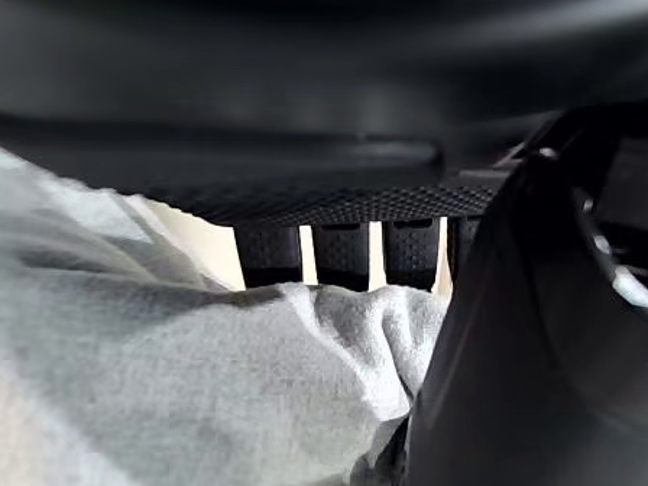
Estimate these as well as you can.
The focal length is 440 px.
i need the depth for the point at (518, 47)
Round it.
2 in
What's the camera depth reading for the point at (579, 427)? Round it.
2 in
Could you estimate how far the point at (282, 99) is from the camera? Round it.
2 in
